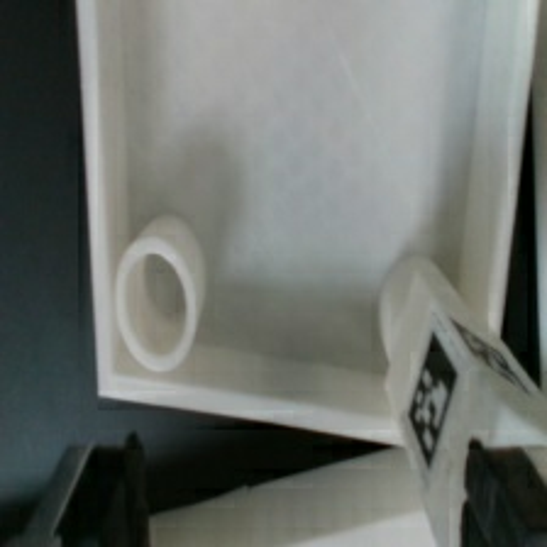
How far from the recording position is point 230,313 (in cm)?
18.8

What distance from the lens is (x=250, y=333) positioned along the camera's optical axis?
190mm

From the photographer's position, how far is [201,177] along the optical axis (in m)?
0.178

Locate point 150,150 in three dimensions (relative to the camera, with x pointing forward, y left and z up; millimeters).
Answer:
(176, 58, 31)

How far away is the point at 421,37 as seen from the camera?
0.557ft

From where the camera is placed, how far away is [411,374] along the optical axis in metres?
0.141

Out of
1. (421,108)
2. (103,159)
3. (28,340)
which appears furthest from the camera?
(28,340)

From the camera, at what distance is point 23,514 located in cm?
21.1

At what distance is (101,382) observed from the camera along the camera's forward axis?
0.538 ft

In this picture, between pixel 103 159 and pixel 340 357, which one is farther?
pixel 340 357

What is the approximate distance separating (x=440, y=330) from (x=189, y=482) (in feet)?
0.451

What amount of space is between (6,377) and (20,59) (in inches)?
3.59

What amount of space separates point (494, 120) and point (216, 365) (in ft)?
0.460

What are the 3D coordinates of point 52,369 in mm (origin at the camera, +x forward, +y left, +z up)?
(197, 114, -29)

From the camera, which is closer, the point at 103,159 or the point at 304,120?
the point at 103,159

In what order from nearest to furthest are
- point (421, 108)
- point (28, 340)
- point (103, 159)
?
point (103, 159), point (421, 108), point (28, 340)

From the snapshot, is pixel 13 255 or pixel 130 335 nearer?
pixel 130 335

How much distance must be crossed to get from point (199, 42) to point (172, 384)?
0.084 m

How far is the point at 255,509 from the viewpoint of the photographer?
194mm

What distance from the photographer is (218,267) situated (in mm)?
185

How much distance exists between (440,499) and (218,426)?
11.7cm

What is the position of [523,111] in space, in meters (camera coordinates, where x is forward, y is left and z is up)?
(0.164, -0.104, 0.038)

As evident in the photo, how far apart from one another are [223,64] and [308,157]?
4.5 cm
